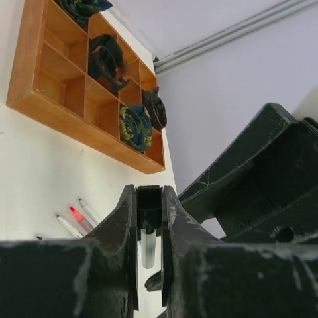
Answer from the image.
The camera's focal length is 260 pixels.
> Give an estimate of the distance between the spot at pixel x=187, y=163 and the white-grey barrel @ x=148, y=246. Answer in a sentence.
Going straight from the spot at pixel x=187, y=163 to the white-grey barrel @ x=148, y=246 covers 67.3 centimeters.
> How far is the white-grey barrel @ x=148, y=246 from me, looking through this camera? Answer in a sentence.
Seen from the camera, the white-grey barrel @ x=148, y=246 lies at a depth of 13.3 centimeters.
> farther from camera: the spot at pixel x=63, y=69 or the spot at pixel x=187, y=163? Answer in a sentence.
Of the pair the spot at pixel x=63, y=69 and the spot at pixel x=187, y=163, the one farther out is the spot at pixel x=187, y=163.
> Judging from the image, how far is the spot at pixel x=5, y=228 from the spot at pixel x=308, y=143? Answer in a sentence.
The 3D distance between the spot at pixel x=5, y=228 and the spot at pixel x=308, y=143 comes to 29.4 centimeters.
> Please report the distance between the lens and the spot at pixel x=193, y=124. Answer in a sentence.
Looking through the camera, the spot at pixel x=193, y=124 is about 80.7 centimeters away.
